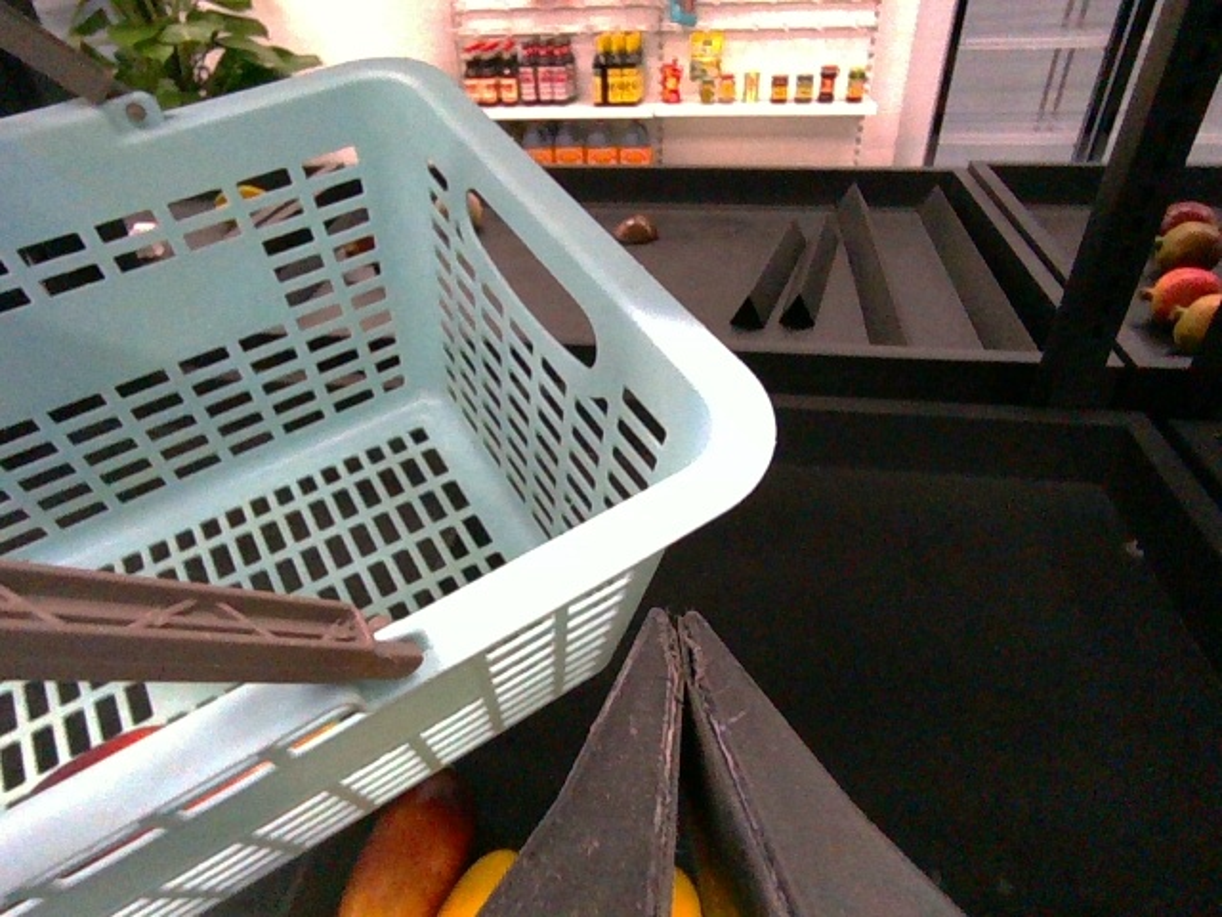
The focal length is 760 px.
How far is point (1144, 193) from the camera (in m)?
0.642
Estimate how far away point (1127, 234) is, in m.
0.664
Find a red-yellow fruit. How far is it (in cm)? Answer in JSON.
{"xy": [413, 858], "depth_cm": 42.0}
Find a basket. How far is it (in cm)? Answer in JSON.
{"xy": [287, 390], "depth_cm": 41.8}
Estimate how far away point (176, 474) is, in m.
0.413
